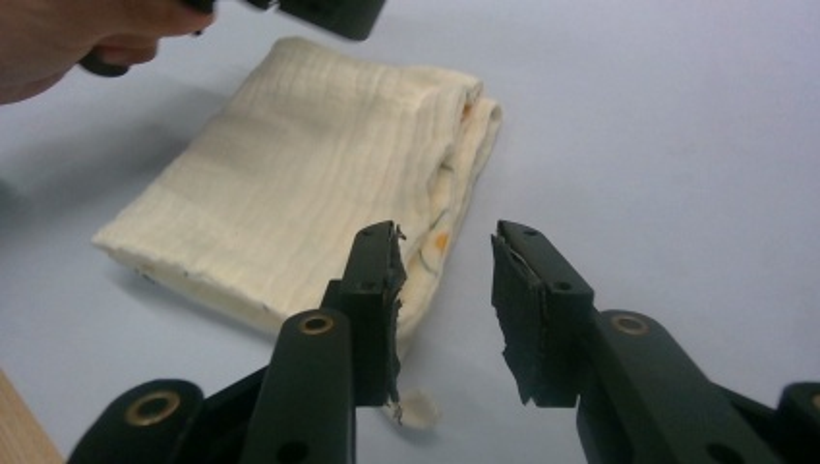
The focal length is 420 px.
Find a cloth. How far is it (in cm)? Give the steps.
Pixel: (310, 163)
Opposite edges: (241, 322), (347, 56)
Size in the image = sqrt((347 - 241)^2 + (322 - 56)^2) = 286 px
Real size: about 14.1 cm
Depth = focal length * real size / size in the image = 420 * 14.1 / 286 = 20.7 cm
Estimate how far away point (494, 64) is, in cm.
24.7
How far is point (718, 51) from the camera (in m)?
0.22
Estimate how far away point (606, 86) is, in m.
0.22
